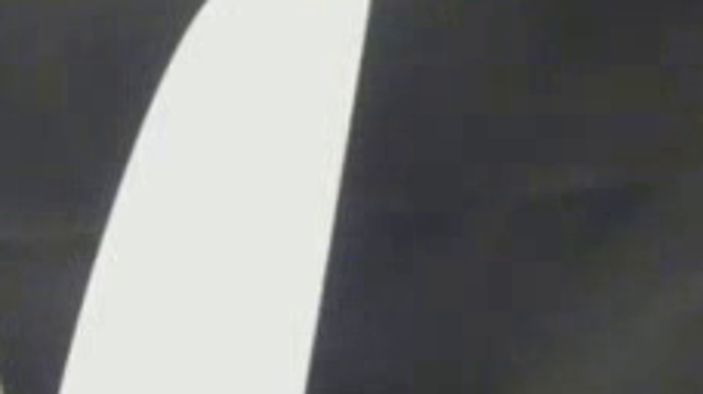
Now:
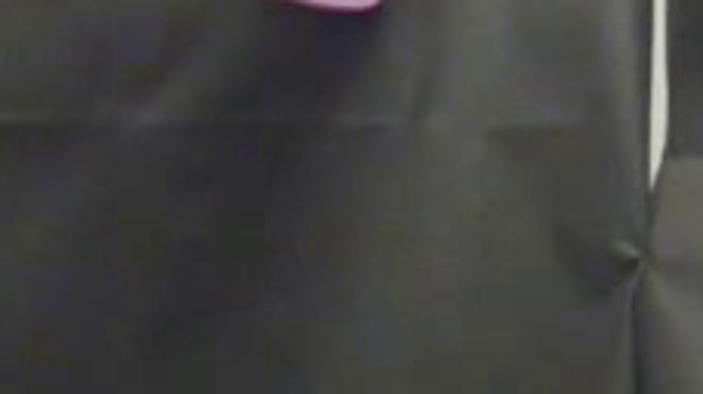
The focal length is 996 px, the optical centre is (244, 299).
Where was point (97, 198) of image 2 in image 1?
out of view
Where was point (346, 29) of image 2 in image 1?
out of view
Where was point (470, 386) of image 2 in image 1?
out of view
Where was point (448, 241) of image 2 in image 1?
out of view
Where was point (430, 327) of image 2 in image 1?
out of view
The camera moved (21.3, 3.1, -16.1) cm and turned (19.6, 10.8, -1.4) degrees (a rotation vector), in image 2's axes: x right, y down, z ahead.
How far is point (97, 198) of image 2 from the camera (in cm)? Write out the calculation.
Same point in image 1: out of view, so can't triangulate
Depth ~ 105.2 cm
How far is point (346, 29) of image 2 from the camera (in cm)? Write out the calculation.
Same point in image 1: out of view, so can't triangulate
Depth ~ 104.6 cm
